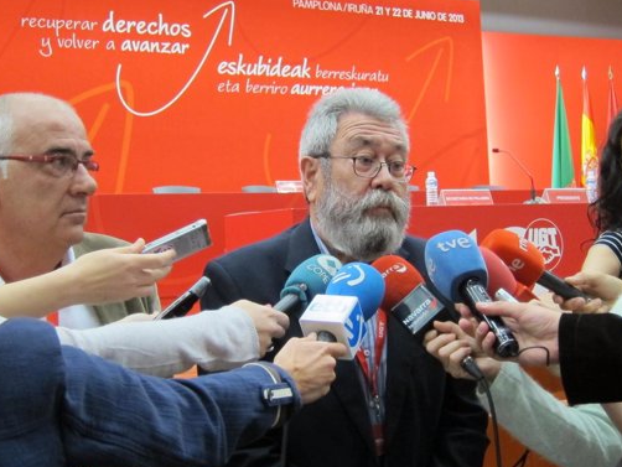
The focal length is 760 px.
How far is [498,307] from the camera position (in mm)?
1305

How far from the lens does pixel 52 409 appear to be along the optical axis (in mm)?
916

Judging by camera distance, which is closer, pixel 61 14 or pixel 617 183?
pixel 617 183

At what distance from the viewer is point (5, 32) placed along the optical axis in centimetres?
559

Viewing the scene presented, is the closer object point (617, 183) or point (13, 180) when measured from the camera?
point (13, 180)

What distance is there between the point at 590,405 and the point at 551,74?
687 centimetres

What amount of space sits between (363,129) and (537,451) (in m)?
0.89

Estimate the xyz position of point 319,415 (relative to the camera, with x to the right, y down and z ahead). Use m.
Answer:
(0.02, 0.40, 1.66)

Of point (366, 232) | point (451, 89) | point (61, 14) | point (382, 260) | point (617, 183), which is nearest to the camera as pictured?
point (382, 260)

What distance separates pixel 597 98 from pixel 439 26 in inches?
87.9

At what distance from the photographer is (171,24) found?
6.05m

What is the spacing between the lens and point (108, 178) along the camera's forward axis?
582cm

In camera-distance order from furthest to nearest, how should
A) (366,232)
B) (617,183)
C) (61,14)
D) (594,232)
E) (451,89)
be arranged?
(451,89) → (61,14) → (594,232) → (617,183) → (366,232)

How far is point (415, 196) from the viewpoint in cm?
494

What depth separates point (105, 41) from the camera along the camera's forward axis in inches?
232

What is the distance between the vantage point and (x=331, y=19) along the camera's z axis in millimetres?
6594

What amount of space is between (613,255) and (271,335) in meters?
1.48

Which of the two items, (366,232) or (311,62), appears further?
(311,62)

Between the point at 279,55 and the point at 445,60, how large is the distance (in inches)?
63.2

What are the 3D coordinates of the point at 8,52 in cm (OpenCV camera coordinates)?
(-221, -132, 559)

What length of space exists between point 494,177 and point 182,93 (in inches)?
136

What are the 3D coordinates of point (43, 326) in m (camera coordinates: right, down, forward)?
(-0.33, 0.12, 0.96)

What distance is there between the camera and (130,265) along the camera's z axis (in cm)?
149
